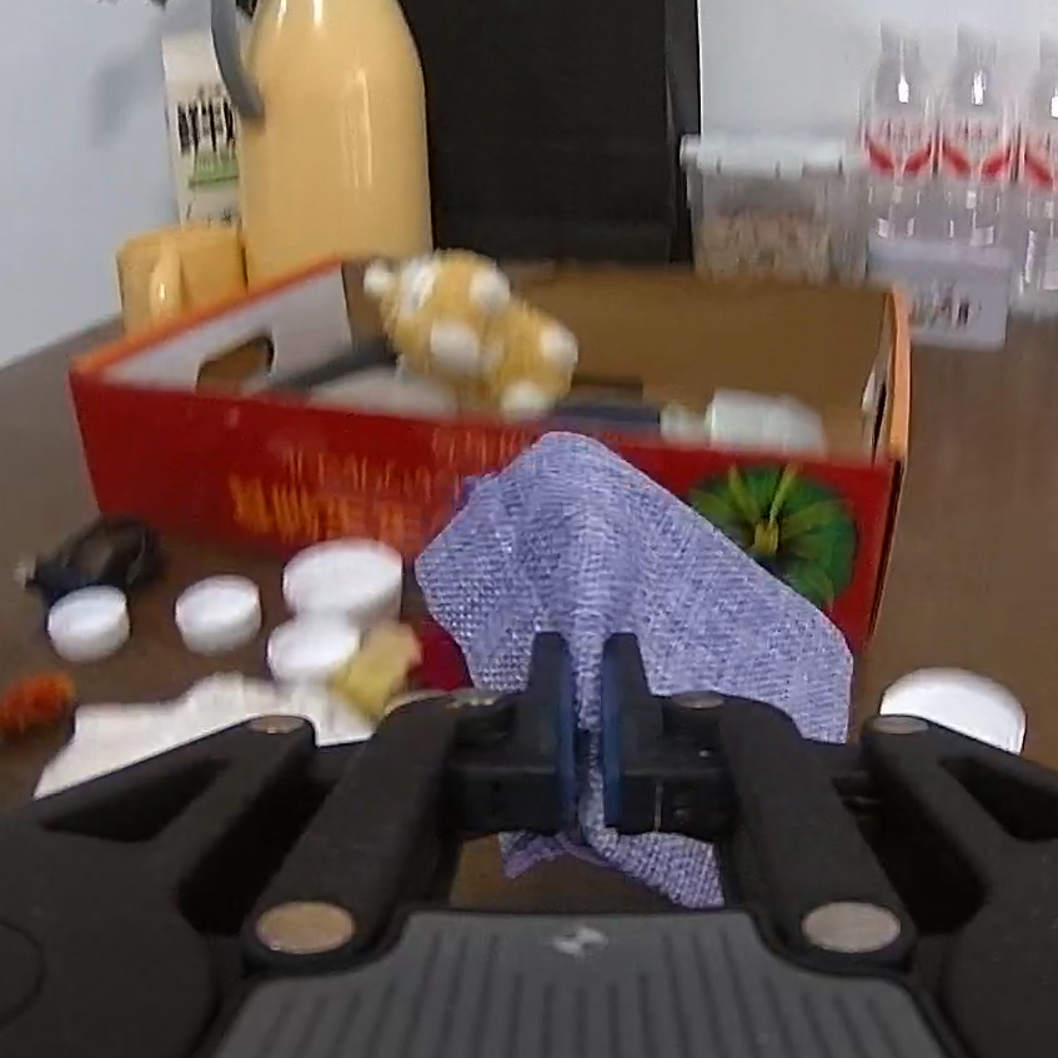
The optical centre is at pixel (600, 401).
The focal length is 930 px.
Operator: Suppose the camera sits at the origin with axes x forward, y left, z up. Where, in centimetres, is the yellow plush toy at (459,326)?
Robot: [38.9, 5.2, 4.7]
